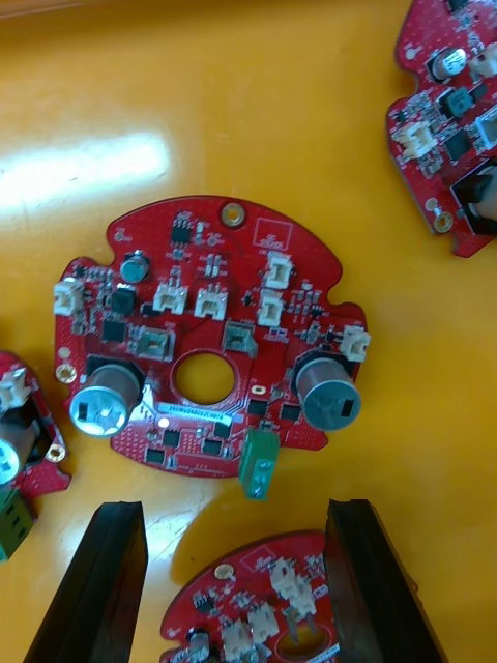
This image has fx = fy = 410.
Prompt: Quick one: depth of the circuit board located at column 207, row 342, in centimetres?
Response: 12.0

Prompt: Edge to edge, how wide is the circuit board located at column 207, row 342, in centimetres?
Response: 9.1

